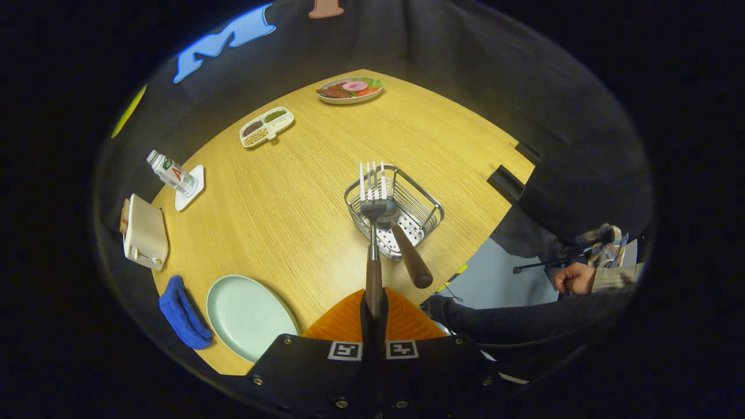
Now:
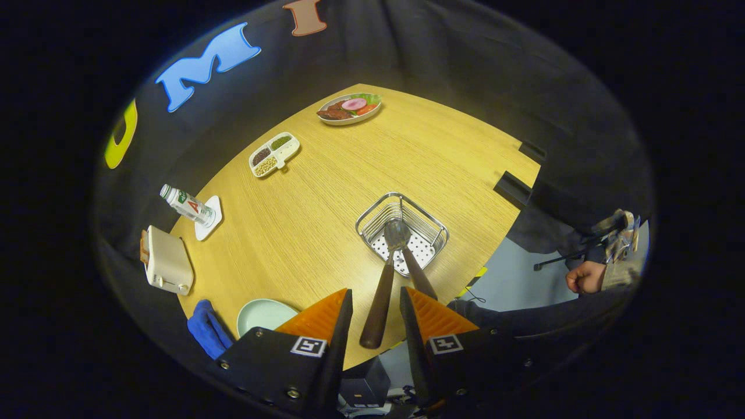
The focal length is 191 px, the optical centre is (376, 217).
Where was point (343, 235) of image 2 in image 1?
[327, 210]
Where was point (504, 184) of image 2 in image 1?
[498, 177]
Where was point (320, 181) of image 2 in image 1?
[310, 155]
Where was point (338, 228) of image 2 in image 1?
[323, 203]
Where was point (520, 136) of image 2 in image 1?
[518, 136]
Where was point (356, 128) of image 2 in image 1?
[354, 108]
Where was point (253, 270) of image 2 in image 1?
[228, 244]
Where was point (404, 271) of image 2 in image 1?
[394, 249]
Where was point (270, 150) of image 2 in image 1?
[263, 122]
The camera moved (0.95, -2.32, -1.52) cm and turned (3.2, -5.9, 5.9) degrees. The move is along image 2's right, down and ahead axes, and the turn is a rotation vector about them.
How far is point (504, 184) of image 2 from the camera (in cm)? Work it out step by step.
In image 1: (498, 177)
Lens distortion: too large to triangulate
Estimated depth ~ 27.7 cm
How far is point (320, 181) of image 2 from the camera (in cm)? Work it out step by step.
In image 1: (310, 155)
Lens distortion: too large to triangulate
Estimated depth ~ 38.4 cm
